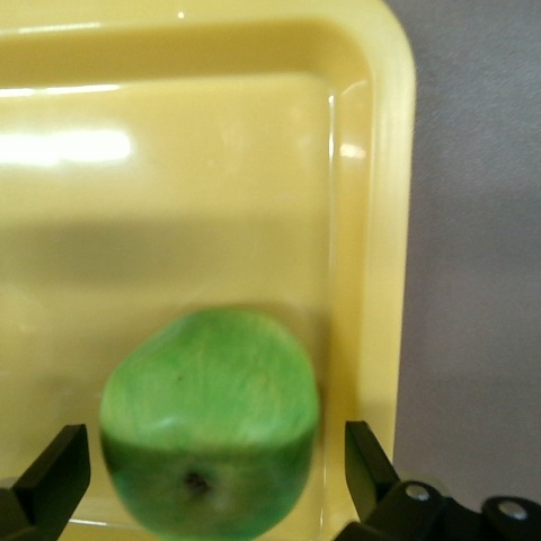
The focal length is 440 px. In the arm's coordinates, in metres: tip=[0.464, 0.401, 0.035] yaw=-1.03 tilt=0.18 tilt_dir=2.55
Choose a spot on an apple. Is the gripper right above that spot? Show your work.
Apple: pixel (210, 434)
Going straight down, the gripper lands at: (217, 431)
Offset right in the image ≈ 0.004 m
Offset up in the image ≈ 0.017 m
Image right, in the arm's axes = (cos(yaw), sin(yaw)) = (cos(-1.03), sin(-1.03)) = (0.515, -0.857)
Image up, in the arm's axes = (-sin(yaw), cos(yaw)) = (0.857, 0.515)
Move = offset right * image right + offset up * image up = 0.004 * (0.515, -0.857) + 0.017 * (0.857, 0.515) = (0.017, 0.005) m
Target = tip + move = (0.464, 0.401) + (0.017, 0.005) = (0.481, 0.406) m
Length of the move = sqrt(0.017^2 + 0.005^2) = 0.018 m
Lined up (within 0.02 m)? 0.018 < 0.02, so yes
